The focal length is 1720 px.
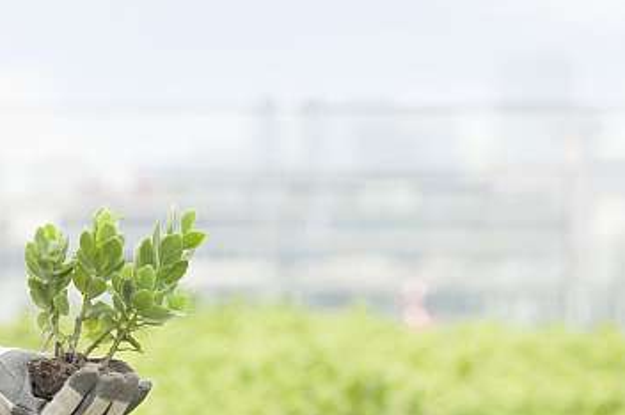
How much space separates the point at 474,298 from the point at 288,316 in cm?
266

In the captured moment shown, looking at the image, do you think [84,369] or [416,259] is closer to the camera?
[84,369]

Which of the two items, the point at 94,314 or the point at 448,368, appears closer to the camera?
the point at 94,314

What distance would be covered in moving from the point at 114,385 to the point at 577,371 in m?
6.83

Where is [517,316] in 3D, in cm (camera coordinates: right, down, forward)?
(148, 79, 1266)

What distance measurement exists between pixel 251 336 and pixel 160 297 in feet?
23.7

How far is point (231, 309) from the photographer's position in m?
10.7

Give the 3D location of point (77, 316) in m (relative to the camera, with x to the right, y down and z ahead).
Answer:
(-0.35, 0.16, 2.59)

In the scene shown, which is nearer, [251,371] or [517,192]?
[251,371]

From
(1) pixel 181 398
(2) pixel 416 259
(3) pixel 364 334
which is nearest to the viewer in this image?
(1) pixel 181 398

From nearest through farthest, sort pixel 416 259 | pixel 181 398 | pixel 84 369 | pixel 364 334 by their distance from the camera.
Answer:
pixel 84 369, pixel 181 398, pixel 364 334, pixel 416 259

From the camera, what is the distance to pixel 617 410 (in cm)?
802

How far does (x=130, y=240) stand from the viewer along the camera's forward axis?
1047cm

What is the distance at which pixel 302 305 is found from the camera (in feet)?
38.5

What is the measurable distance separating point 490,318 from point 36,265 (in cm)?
902

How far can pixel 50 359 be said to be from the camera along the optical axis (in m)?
2.55

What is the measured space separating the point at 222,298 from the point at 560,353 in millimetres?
3008

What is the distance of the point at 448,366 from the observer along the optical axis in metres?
8.97

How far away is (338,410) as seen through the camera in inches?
301

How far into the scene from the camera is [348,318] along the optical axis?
34.7ft

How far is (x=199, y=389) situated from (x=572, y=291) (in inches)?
217

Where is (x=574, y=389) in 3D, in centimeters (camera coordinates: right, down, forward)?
(124, 86, 831)

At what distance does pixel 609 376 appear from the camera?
892 cm
